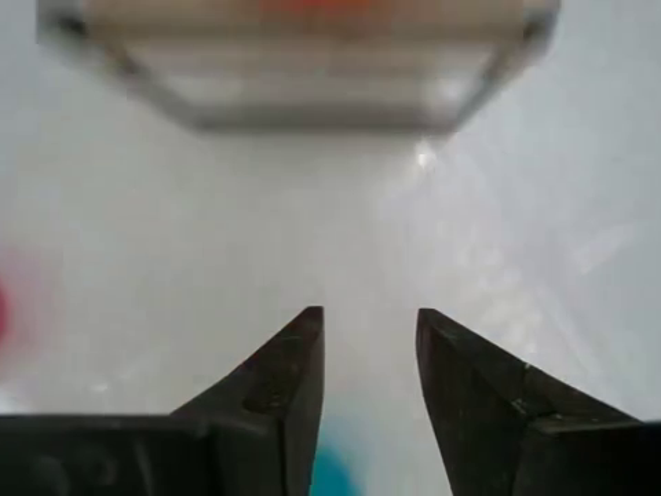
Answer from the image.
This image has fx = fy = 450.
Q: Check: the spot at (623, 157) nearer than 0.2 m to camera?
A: No
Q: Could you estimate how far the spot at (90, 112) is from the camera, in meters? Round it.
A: Approx. 0.35 m
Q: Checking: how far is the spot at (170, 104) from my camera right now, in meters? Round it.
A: Approx. 0.35 m
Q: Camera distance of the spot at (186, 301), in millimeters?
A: Approx. 359 mm
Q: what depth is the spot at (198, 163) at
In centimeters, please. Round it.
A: Approx. 35 cm
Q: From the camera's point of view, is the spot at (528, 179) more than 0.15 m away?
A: Yes
